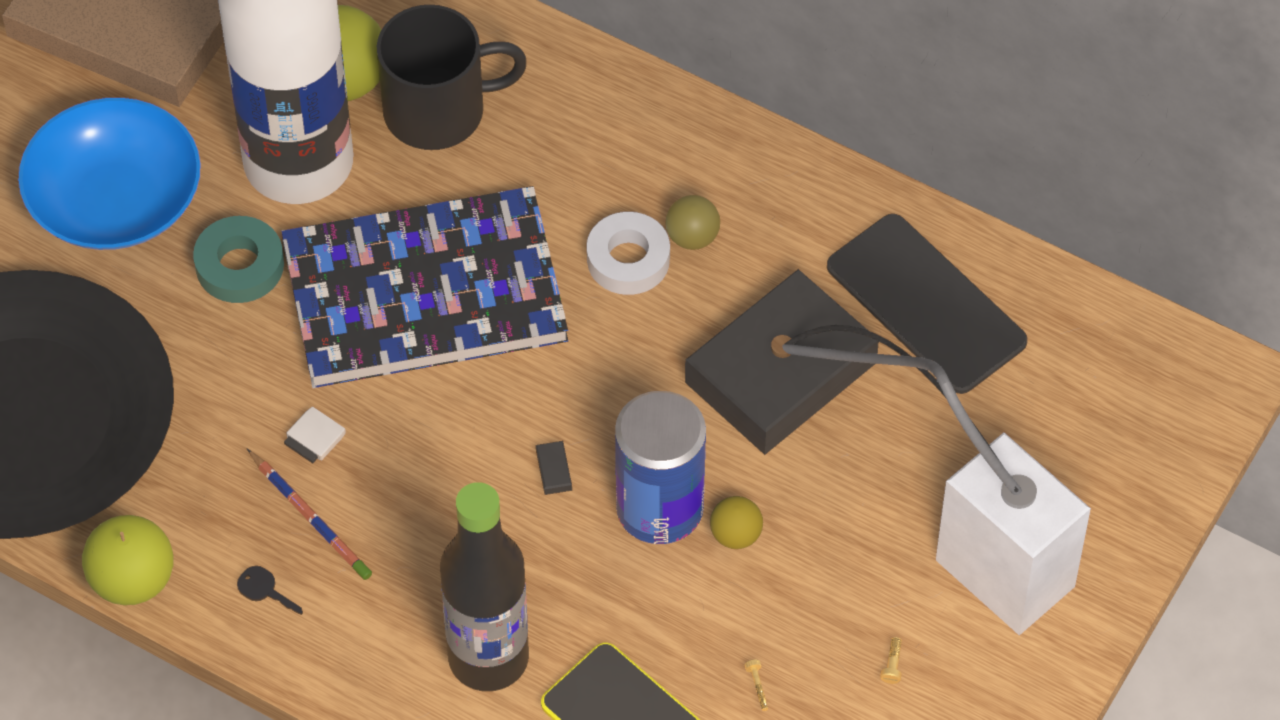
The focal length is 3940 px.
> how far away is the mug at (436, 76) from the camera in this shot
3.17 meters
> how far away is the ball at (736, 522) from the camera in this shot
2.92 meters
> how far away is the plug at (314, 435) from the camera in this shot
2.99 meters
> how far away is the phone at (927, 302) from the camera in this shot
3.05 meters
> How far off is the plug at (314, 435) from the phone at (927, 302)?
0.49 meters
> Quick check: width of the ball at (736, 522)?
0.04 meters
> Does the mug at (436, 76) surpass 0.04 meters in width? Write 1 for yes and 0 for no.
1
